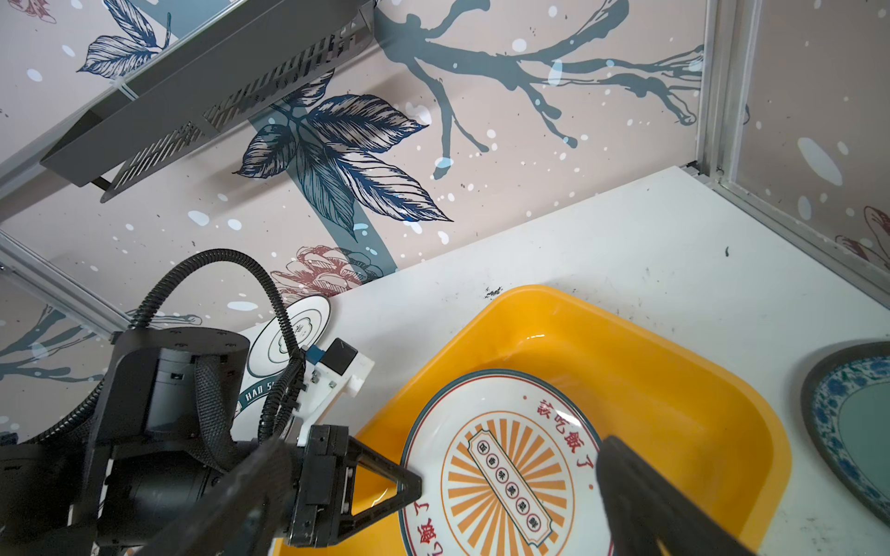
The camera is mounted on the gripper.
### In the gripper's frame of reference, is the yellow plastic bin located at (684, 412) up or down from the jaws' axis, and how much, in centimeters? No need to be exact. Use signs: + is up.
-13

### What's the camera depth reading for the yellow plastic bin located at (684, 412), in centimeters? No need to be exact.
27

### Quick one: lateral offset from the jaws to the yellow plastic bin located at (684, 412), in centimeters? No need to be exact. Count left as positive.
-21

